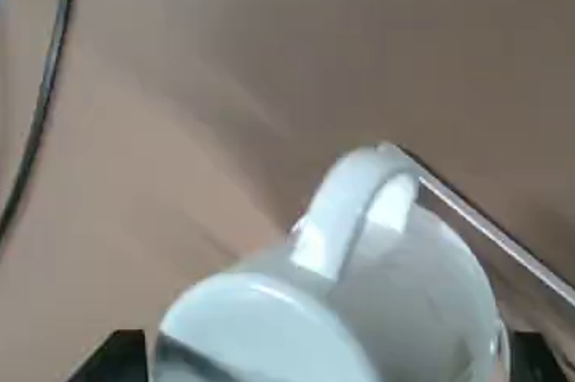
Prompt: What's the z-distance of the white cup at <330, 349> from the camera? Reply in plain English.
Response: The white cup at <330, 349> sits about 13.7 cm away.

